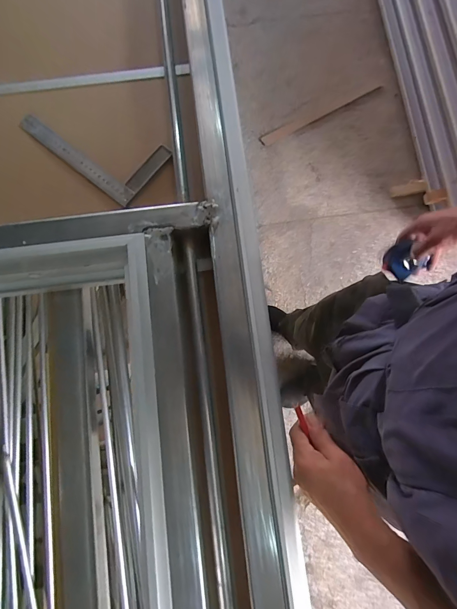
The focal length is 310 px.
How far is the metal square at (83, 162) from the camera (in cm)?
51.5
